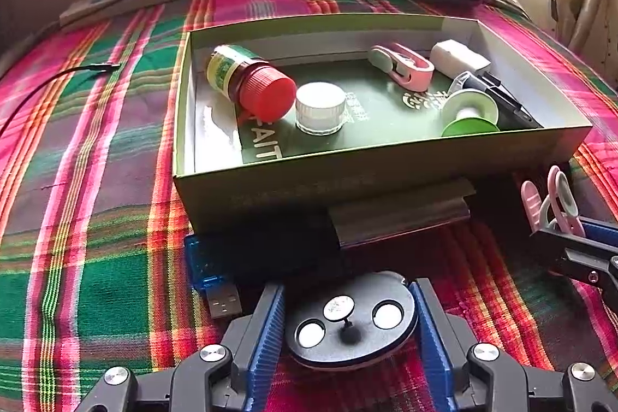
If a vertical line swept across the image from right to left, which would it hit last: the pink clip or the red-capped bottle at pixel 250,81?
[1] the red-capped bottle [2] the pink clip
1
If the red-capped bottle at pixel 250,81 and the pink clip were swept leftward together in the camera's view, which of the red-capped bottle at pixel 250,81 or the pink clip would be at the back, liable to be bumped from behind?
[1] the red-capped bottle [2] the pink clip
2
